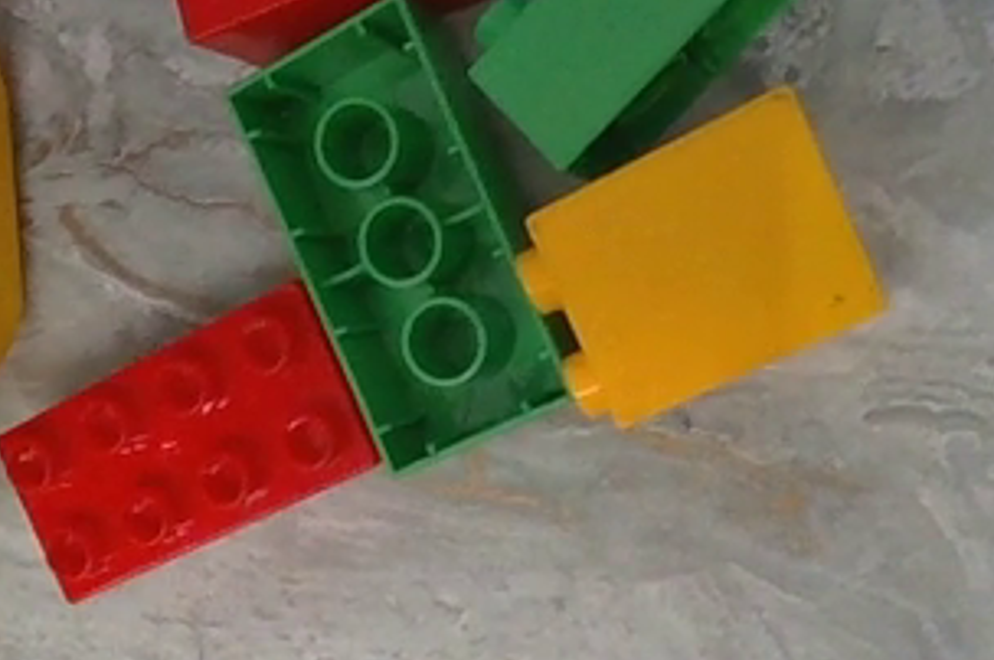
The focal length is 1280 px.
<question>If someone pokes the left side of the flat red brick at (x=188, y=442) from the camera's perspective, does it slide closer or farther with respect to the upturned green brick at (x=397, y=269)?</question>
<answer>closer</answer>
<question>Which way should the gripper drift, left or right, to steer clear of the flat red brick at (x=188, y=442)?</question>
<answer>right</answer>
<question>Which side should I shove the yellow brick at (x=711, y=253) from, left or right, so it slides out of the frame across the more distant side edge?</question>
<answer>right</answer>
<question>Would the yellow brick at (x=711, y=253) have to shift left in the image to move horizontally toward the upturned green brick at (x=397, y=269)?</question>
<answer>yes</answer>
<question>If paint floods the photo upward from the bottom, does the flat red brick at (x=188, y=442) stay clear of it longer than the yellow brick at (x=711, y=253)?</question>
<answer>no</answer>
